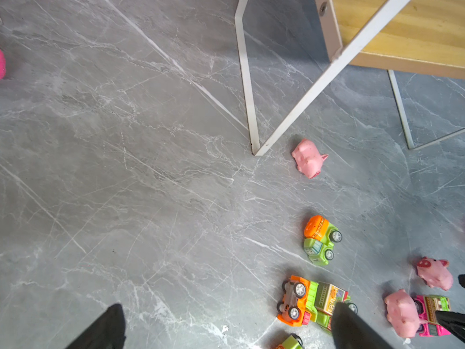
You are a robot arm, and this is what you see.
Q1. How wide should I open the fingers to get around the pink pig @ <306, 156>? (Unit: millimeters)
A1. 39 mm

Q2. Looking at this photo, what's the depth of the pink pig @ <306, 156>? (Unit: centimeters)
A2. 28.8 cm

